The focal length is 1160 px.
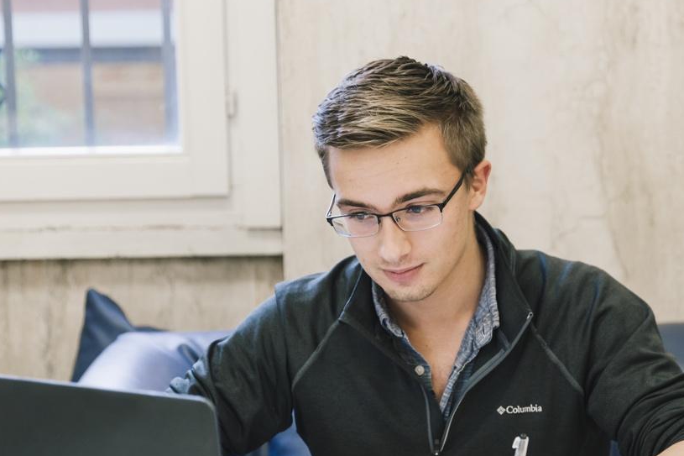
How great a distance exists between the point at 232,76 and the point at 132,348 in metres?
0.67

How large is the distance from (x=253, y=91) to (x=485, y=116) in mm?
512

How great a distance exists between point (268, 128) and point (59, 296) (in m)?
0.60

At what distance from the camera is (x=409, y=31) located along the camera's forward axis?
2.50 meters

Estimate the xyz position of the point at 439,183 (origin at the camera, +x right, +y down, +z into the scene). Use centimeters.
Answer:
(14, -6, 167)

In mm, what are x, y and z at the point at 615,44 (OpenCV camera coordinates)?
(582, -389, 2455)

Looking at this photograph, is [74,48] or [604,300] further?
[74,48]

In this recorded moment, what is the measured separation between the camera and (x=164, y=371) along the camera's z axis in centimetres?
223

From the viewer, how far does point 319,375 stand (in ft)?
5.91

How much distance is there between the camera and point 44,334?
8.63 feet

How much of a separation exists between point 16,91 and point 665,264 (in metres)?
1.48

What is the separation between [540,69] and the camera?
8.11 feet

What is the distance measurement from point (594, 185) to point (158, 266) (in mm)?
982

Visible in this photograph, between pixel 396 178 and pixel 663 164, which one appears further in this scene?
pixel 663 164

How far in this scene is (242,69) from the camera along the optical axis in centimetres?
257

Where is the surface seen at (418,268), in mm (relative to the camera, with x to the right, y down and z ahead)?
(110, 58, 1659)

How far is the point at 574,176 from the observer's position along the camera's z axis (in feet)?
8.14

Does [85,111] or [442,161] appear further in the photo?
[85,111]

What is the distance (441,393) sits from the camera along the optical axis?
176cm

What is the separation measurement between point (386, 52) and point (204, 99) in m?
0.41

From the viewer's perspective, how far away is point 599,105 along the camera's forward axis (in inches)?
96.9
